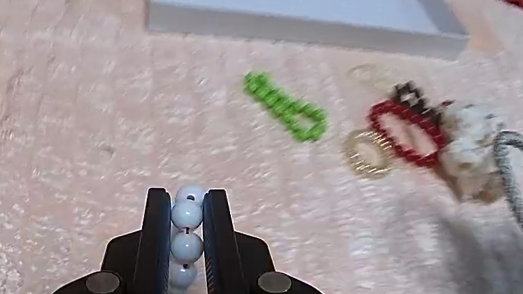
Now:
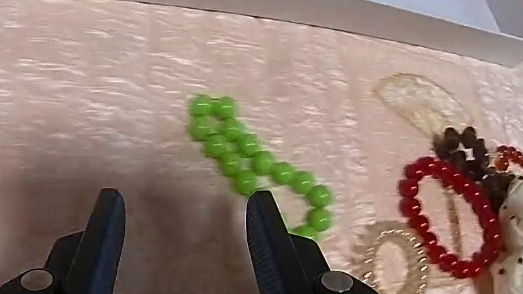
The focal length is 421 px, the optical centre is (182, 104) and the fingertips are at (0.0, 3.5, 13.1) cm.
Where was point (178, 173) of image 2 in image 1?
[242, 108]
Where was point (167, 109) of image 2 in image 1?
[233, 81]
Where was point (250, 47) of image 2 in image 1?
[274, 54]
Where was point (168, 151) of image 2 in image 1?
[235, 99]
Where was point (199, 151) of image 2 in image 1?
[252, 99]
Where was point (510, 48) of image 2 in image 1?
[444, 43]
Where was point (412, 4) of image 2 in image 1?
[373, 27]
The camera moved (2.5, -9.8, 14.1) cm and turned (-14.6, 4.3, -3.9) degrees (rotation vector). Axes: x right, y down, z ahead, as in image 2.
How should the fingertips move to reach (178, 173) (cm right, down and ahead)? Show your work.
In image 1: (242, 108)
Lens distortion: small
With the camera's turn undone = (242, 108) rotated by (14.6, -4.3, 3.9) degrees = (214, 2)
Shift in y = 2 − 173 = -171 px
Pixels from centre = 2 − 104 = -102 px
Depth = (focal length × move down − pixels from centre × move ahead) / shift = (421 × (-9.8) − (-102) × 14.1) / (-171) = (-4125.8 − (-1438.2)) / (-171) = -2687.6 / (-171) = 15.7 cm
Right of the camera = (x − centre x) × depth / focal length = (178 − 182) × 15.7 / 421 = -0.1 cm
Down from the camera = (y − centre y) × depth / focal length = (173 − 104) × 15.7 / 421 = 2.6 cm
From the fingertips = (right, down, depth) − fingertips = (-0.1, 2.6, 15.7) − (0.0, 3.5, 13.1) = (-0.1, -0.9, 2.6) cm
Is that point where the fingertips would close? no
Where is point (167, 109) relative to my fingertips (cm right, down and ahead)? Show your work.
In image 1: (233, 81)
Lens distortion: small
With the camera's turn undone = (233, 81) rotated by (14.6, -4.3, 3.9) degrees = (208, -27)
Shift in y = -27 − 109 = -136 px
Pixels from centre = -27 − 104 = -131 px
Depth = (focal length × move down − pixels from centre × move ahead) / shift = (421 × (-9.8) − (-131) × 14.1) / (-136) = (-4125.8 − (-1847.1)) / (-136) = -2278.7 / (-136) = 16.8 cm
Right of the camera = (x − centre x) × depth / focal length = (167 − 182) × 16.8 / 421 = -0.6 cm
Down from the camera = (y − centre y) × depth / focal length = (109 − 104) × 16.8 / 421 = 0.2 cm
From the fingertips = (right, down, depth) − fingertips = (-0.6, 0.2, 16.8) − (0.0, 3.5, 13.1) = (-0.6, -3.3, 3.7) cm
Is that point where the fingertips would close? no
